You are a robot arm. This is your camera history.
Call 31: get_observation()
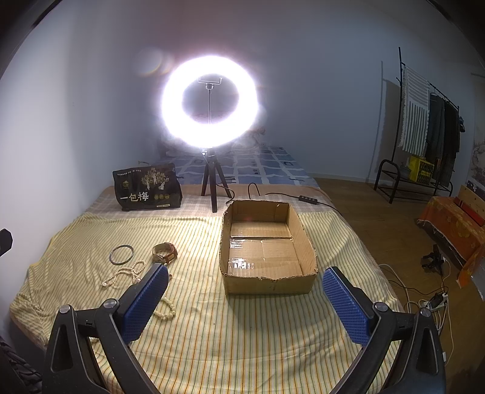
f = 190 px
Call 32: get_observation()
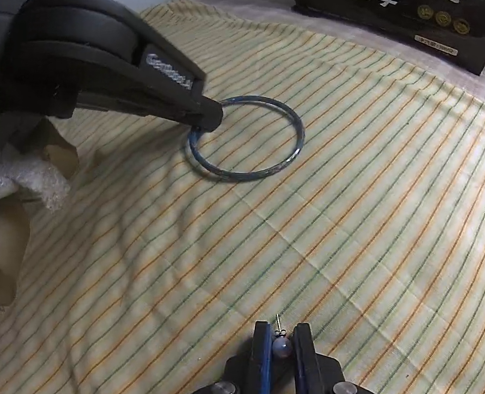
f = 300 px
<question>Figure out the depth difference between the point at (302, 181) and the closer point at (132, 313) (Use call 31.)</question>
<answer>Depth difference is 81.1 cm.</answer>
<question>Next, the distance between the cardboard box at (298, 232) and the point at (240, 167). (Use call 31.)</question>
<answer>About 72.2 cm apart.</answer>
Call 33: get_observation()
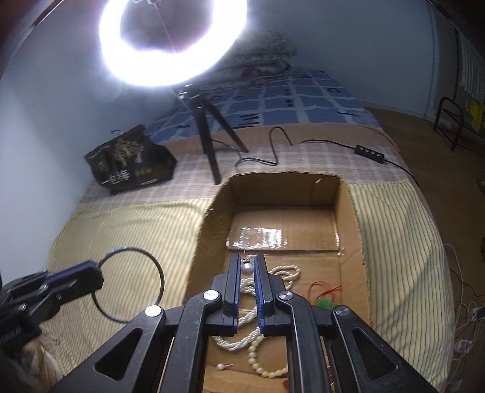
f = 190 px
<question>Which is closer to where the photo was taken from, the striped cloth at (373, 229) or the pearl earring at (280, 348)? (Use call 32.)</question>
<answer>the pearl earring</answer>
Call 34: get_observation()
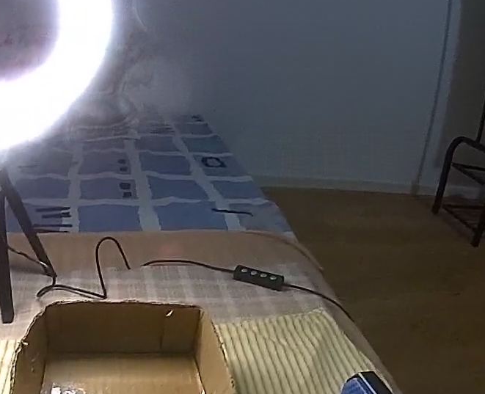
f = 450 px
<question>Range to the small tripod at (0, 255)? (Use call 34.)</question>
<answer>About 46.5 cm.</answer>
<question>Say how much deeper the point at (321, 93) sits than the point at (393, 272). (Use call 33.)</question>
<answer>Something like 47.8 cm.</answer>
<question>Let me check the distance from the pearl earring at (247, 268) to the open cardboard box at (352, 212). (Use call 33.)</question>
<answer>About 14.6 cm.</answer>
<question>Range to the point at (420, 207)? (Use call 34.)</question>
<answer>204.3 cm from the camera.</answer>
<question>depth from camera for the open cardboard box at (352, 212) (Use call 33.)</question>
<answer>Estimated at 19.1 cm.</answer>
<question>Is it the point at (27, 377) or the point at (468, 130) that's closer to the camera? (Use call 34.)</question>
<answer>The point at (27, 377) is the nearer one.</answer>
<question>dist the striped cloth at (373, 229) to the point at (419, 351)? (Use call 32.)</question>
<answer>My estimate is 6.3 cm.</answer>
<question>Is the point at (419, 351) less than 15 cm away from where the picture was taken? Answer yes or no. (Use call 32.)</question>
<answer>Yes.</answer>
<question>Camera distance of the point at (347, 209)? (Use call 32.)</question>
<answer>Its depth is about 14.7 cm.</answer>
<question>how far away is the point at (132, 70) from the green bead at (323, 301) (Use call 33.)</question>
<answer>It's about 46.2 cm.</answer>
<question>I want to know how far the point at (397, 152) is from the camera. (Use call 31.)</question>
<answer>Depth: 161.9 cm.</answer>
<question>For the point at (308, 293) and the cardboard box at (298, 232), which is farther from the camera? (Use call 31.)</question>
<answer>The cardboard box at (298, 232) sits farther back.</answer>
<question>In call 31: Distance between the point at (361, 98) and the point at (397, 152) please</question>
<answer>My estimate is 80.9 cm.</answer>
